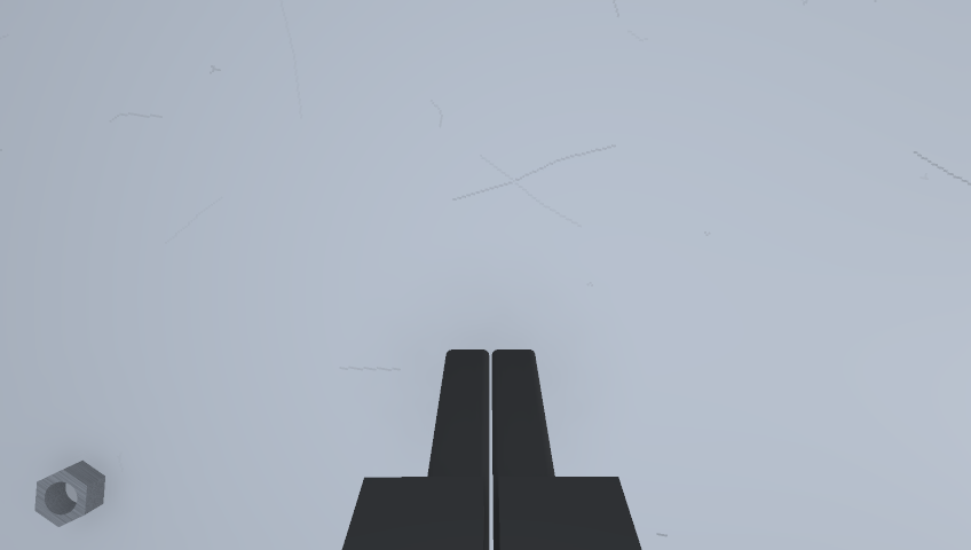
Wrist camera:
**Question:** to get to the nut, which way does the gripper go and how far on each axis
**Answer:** Left: 14.1 cm, down: 4.4 cm and back: 0.3 cm.

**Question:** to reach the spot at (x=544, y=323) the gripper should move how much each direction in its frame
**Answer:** Right: 1.8 cm, up: 0.9 cm and forward: 2.0 cm.

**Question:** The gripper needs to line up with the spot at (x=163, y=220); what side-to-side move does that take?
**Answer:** Left: 10.9 cm.

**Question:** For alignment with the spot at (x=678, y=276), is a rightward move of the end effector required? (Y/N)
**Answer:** Y.

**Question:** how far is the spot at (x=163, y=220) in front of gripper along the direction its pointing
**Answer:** 3.2 cm.

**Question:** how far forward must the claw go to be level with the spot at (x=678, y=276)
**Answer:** 2.6 cm.

